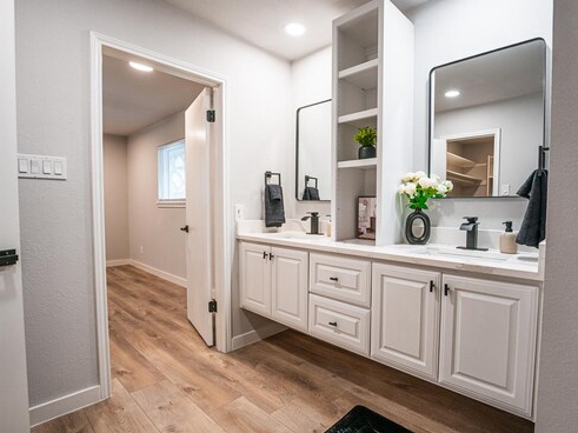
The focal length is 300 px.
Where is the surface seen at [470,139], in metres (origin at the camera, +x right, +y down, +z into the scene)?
(1.12, -0.47, 1.73)

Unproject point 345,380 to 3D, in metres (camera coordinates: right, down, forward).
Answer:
(0.39, 1.08, 1.98)

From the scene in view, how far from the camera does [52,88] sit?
1778mm

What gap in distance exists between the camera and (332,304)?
71.7 inches

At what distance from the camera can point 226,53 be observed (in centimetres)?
244

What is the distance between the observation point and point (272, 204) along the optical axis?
2.63m

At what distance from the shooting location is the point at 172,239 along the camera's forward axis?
479 cm

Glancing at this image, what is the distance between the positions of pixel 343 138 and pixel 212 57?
46.0 inches

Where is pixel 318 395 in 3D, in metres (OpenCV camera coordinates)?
(0.19, 1.09, 1.83)

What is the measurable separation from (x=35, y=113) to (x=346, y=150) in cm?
180

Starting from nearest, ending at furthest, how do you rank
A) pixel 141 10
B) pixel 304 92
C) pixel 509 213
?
1. pixel 509 213
2. pixel 141 10
3. pixel 304 92

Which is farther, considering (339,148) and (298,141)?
(298,141)

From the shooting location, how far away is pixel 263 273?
2.30m

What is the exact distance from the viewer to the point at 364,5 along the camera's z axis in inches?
74.5

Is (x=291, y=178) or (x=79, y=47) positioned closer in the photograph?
(x=79, y=47)

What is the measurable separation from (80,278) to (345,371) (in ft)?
5.74

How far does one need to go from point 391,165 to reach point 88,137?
1794 millimetres

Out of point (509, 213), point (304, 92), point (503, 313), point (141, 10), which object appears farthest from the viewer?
point (304, 92)

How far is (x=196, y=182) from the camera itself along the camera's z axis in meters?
2.79

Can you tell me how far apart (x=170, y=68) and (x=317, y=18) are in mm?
1099

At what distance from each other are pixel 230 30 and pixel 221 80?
410mm

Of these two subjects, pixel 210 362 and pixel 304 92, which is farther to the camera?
pixel 304 92

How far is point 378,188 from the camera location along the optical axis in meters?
1.84
